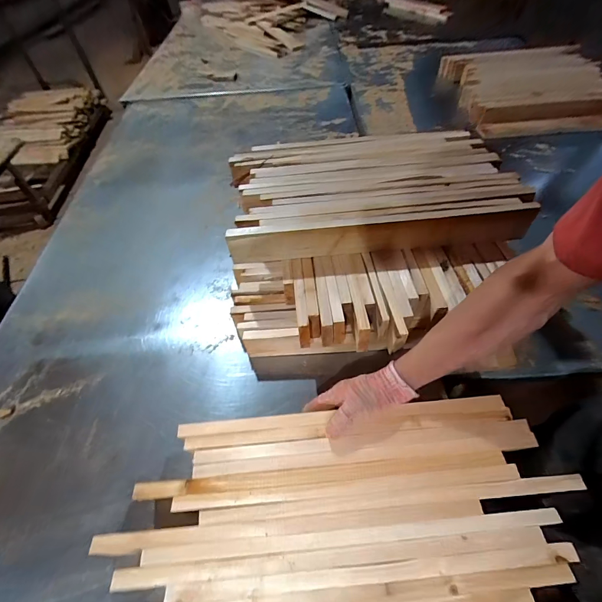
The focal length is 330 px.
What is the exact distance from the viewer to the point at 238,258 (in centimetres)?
61.7

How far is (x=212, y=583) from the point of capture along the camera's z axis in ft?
1.307

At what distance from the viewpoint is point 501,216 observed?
58.0 cm

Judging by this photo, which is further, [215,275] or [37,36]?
[37,36]

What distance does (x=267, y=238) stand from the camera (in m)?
0.579

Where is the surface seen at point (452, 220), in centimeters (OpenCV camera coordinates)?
(26.2, -14.0, 57.6)

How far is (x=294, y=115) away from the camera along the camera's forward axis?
4.108ft

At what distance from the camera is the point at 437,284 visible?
0.563 meters

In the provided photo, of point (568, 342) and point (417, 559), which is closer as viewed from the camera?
point (417, 559)

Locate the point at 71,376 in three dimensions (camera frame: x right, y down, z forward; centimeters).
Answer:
(-44.4, 14.6, 64.2)

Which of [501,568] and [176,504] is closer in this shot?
[501,568]

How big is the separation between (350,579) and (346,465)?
121mm

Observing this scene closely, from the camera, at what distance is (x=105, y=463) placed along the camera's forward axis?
549 millimetres

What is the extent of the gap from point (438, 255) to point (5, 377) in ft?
2.851

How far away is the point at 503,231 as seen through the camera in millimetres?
602

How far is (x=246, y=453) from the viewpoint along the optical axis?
475 mm

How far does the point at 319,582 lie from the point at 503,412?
0.331 m

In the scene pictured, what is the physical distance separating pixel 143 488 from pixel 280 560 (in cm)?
20.9

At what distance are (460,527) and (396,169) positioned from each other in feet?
1.965

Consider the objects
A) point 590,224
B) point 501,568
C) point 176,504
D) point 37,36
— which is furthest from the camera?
point 37,36

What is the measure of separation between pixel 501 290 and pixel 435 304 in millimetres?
158

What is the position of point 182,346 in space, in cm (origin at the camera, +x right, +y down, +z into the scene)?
(-24.3, 9.3, 67.8)

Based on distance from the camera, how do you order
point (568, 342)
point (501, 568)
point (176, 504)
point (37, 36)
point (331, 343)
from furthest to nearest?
point (37, 36) → point (568, 342) → point (331, 343) → point (176, 504) → point (501, 568)
